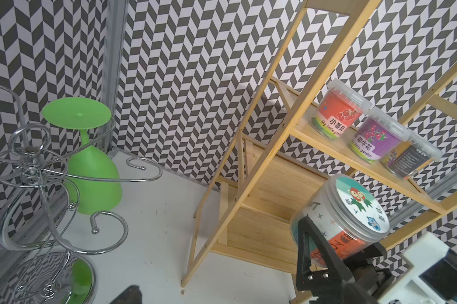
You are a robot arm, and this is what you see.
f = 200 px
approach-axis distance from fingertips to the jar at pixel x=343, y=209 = 12.6 cm.
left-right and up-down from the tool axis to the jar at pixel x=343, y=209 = 12.3 cm right, 4.9 cm down.
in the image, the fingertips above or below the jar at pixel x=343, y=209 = Below.
